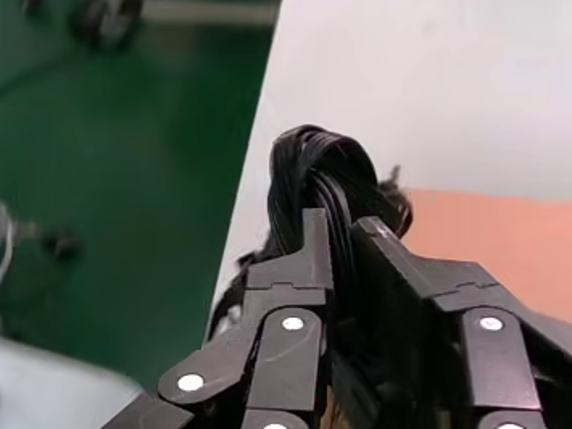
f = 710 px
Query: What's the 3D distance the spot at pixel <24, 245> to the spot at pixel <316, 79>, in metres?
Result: ~1.144 metres.
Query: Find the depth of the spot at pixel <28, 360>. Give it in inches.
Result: ~45.0 inches.
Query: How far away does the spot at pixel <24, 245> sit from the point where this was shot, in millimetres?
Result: ~1624 millimetres.
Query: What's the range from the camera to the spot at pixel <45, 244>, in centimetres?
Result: ~158.9 centimetres.
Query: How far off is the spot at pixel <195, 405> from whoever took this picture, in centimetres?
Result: ~9.7 centimetres.
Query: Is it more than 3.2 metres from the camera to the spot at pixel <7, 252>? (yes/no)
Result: No.
